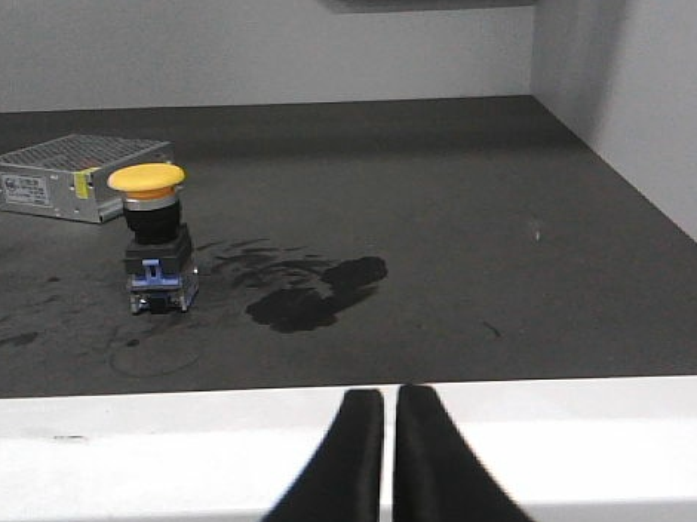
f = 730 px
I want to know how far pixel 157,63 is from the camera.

It's roughly 97.8 centimeters from the lens.

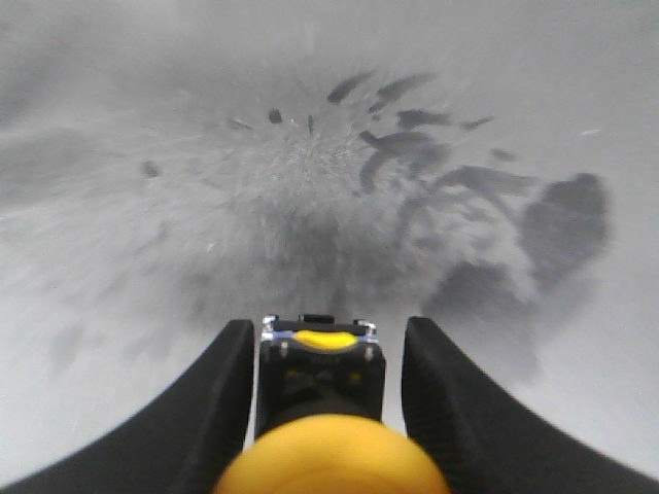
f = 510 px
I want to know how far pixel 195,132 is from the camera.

It's roughly 23.4 centimeters from the lens.

